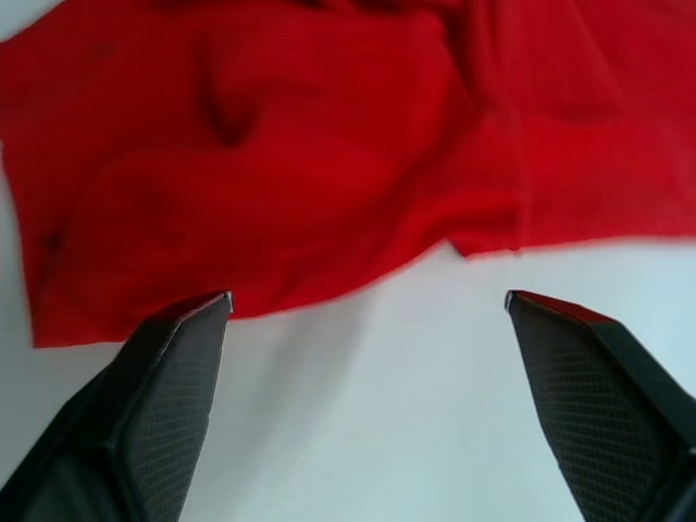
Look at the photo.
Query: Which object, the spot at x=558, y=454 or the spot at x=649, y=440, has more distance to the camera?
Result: spot at x=558, y=454
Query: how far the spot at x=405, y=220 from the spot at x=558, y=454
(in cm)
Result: 8.0
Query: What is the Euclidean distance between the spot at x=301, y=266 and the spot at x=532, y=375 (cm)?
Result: 7.0
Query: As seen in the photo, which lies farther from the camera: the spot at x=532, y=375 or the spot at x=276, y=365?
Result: spot at x=276, y=365
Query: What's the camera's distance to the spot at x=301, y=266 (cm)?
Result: 13.0
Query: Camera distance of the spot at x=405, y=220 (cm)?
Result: 13.8
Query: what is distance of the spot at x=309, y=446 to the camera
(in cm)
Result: 11.8
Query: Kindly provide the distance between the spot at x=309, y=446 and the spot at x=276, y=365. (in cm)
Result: 2.4
